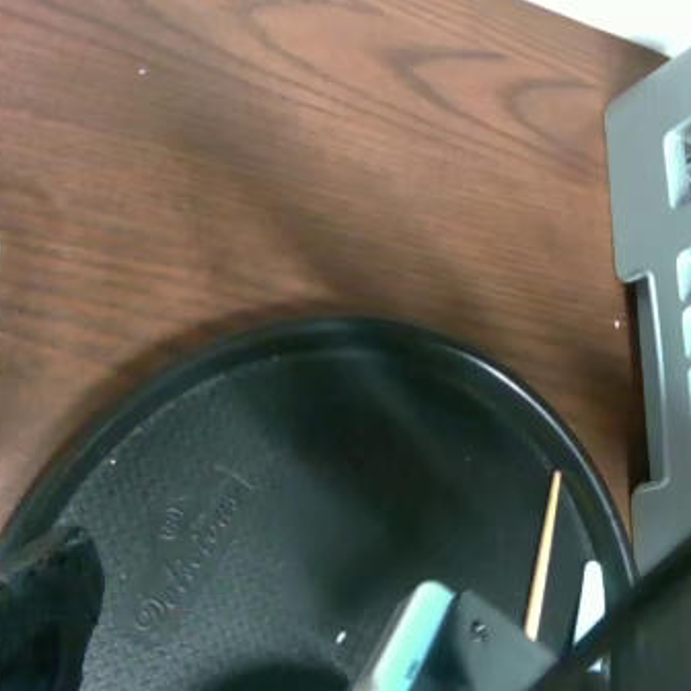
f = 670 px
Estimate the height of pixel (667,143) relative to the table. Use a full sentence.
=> Measured up from the table, pixel (667,143) is at 5.9 cm.
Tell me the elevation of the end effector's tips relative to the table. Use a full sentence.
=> The fingertips are 27.1 cm off the table.
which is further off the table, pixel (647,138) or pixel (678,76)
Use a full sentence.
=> The one that's higher is pixel (678,76).
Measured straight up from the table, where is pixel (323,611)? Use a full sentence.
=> Pixel (323,611) is 0.0 cm above the table.
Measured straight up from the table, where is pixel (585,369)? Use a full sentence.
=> Relative to the table, the height of pixel (585,369) is 0.0 cm.
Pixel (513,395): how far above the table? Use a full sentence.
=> Measured up from the table, pixel (513,395) is at 1.6 cm.
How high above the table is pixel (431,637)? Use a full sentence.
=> Measured up from the table, pixel (431,637) is at 18.2 cm.
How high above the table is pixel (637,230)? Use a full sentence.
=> Pixel (637,230) is 2.4 cm above the table.
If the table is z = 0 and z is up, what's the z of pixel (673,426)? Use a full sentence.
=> Relative to the table, the height of pixel (673,426) is 4.2 cm.
